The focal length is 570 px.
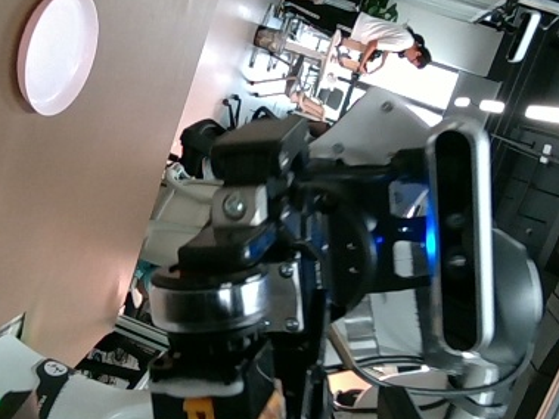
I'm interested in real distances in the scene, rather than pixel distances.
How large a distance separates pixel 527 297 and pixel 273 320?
0.24 meters

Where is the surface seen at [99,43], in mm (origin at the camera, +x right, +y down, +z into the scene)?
(-309, -285, 950)

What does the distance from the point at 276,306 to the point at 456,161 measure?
0.399 ft

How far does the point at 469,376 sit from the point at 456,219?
0.24 meters

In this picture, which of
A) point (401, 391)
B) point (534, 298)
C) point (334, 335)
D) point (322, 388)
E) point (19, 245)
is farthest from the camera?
point (19, 245)

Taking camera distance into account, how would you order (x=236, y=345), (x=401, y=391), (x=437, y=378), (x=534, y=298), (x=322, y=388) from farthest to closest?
(x=437, y=378), (x=534, y=298), (x=322, y=388), (x=236, y=345), (x=401, y=391)

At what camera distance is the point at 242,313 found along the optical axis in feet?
0.69

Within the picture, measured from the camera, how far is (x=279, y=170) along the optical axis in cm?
23.1

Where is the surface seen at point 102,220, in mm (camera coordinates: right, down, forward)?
(-401, 24, 1274)

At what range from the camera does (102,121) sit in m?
1.08

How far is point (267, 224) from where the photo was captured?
9.15 inches

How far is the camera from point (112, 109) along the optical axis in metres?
1.11

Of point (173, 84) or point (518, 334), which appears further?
point (173, 84)

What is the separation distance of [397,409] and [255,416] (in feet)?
0.31

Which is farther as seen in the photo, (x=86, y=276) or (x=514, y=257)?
(x=86, y=276)

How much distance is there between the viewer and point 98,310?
1476 mm

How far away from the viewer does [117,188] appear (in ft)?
4.22

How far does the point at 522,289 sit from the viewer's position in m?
0.41

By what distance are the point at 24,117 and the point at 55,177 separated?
182mm

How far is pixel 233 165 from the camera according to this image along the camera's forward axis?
227 millimetres

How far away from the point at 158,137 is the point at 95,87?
1.505ft

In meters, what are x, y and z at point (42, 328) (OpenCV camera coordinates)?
(-0.486, 0.242, 1.150)

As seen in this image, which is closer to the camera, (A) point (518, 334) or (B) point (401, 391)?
(B) point (401, 391)
